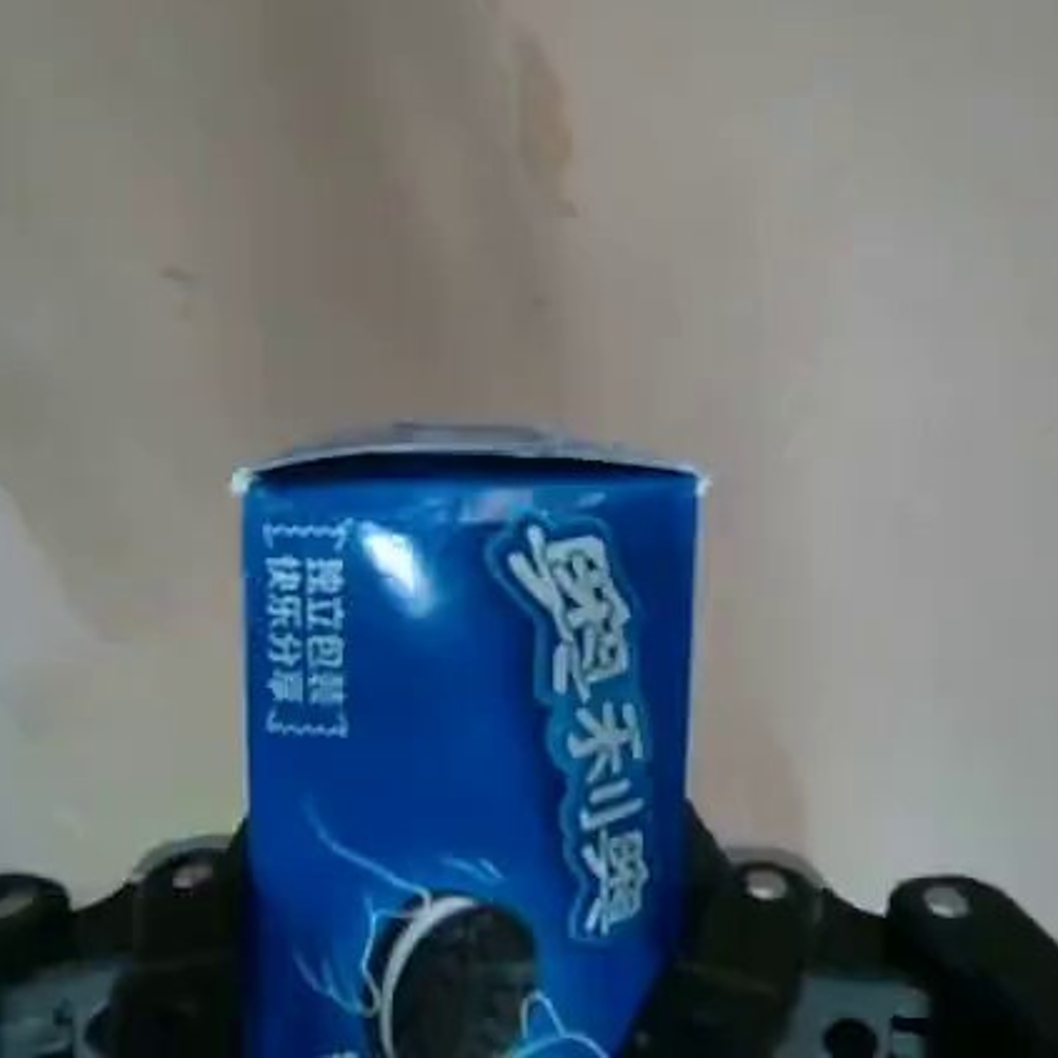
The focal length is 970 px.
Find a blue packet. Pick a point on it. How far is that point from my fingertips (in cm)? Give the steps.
Where the fingertips would meet: pixel (485, 786), depth ~ 15.6 cm
Blue packet: pixel (468, 596), depth ~ 9.5 cm
Forward = object depth - fingertip depth = 9.5 - 15.6 = -6.1 cm
Right of the fingertips ~ 0.2 cm
Down from the fingertips ~ -3.8 cm
Distance = sqrt(forward**2 + right**2 + down**2) = sqrt((-6.1)**2 + 0.2**2 + (-3.8)**2) = 7.2 cm
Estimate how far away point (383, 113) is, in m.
0.439
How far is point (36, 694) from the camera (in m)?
0.695
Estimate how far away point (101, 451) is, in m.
0.566
